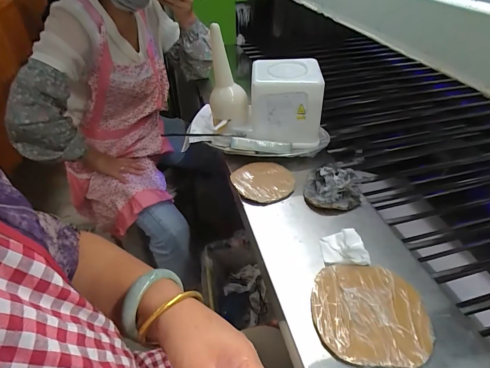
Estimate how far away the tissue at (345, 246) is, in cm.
51.8
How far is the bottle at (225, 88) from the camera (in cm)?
71.0
